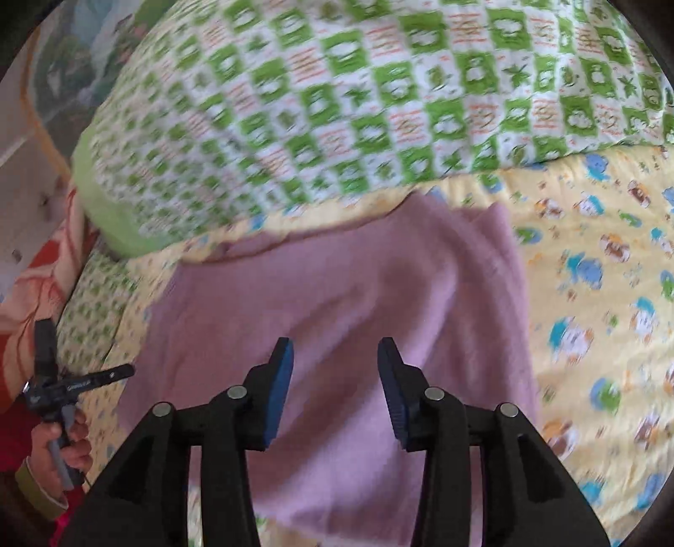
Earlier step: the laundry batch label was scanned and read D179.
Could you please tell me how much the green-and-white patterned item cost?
Sorry, the photo can't tell me.
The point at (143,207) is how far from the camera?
Around 400 mm
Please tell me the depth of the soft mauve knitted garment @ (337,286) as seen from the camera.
Around 215 mm
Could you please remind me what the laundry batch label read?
The laundry batch label read D179.
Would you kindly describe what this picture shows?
A black two-fingered gripper is held over a mauve piece of cloth on a yellow sheet with cartoon prints, with a green-and-white patterned pillow or bundle behind it and a hand holding another black device at the left.
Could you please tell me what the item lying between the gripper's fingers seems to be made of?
It seems to be made of a soft fabric.
